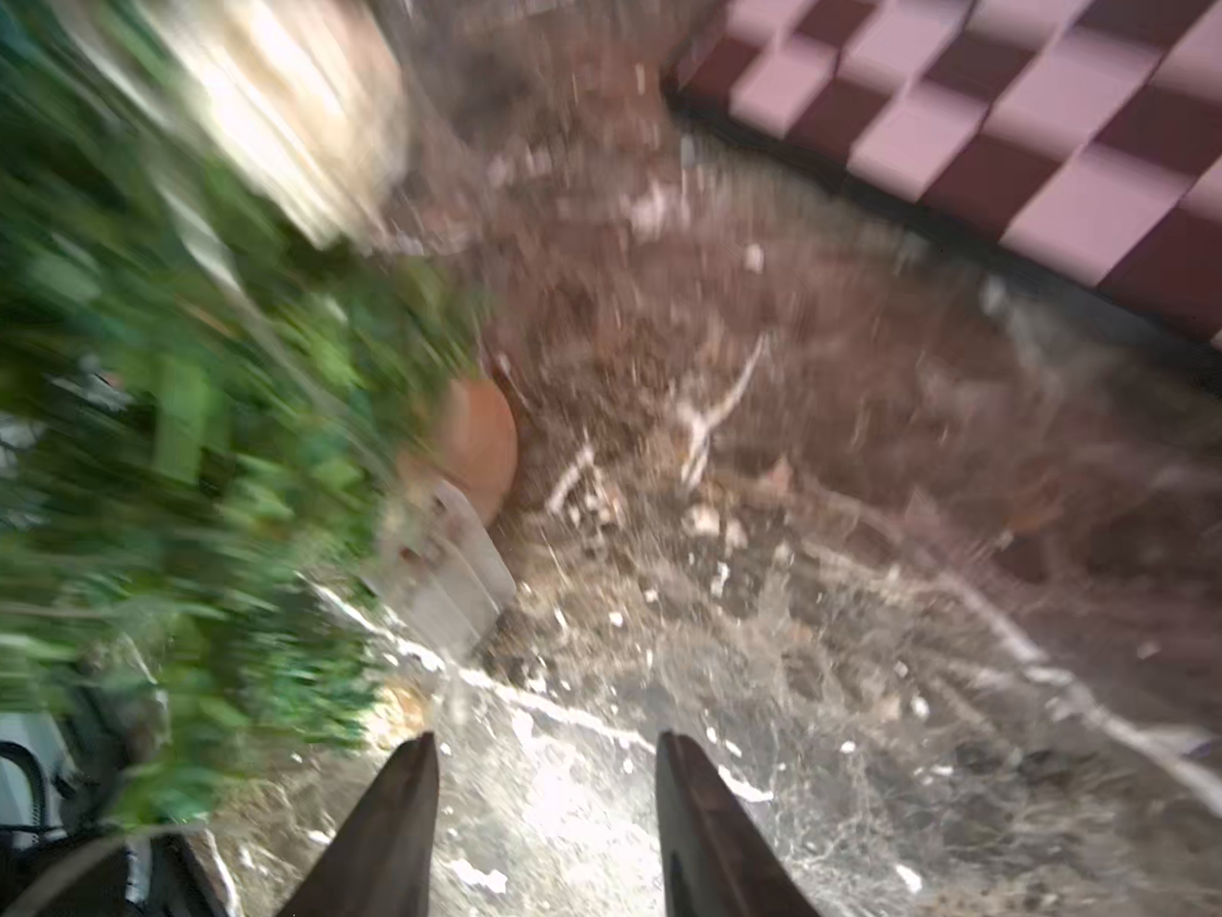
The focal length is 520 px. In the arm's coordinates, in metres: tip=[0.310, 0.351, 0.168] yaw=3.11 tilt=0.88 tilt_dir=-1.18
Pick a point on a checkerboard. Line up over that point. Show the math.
Checkerboard: pixel (1077, 123)
Going straight down, the gripper lands at: (695, 702)
Gap right in the picture ≈ 0.153 m
Gap up in the picture ≈ 0.184 m
Picture right, in the arm's axes = (cos(yaw), sin(yaw)) = (cos(3.11), sin(3.11)) = (-1.000, 0.032)
Picture up, in the arm's axes = (-sin(yaw), cos(yaw)) = (-0.032, -1.000)
Move = gap right × picture right + gap up × picture up = 0.153 × (-1.000, 0.032) + 0.184 × (-0.032, -1.000) = (-0.159, -0.179) m
New position = tip + move = (0.310, 0.351) + (-0.159, -0.179) = (0.151, 0.172) m
Distance to move = √((-0.159)² + (-0.179)²) = 0.239 m
Lined up already (within 0.02 m)? 0.239 ≥ 0.02, so no
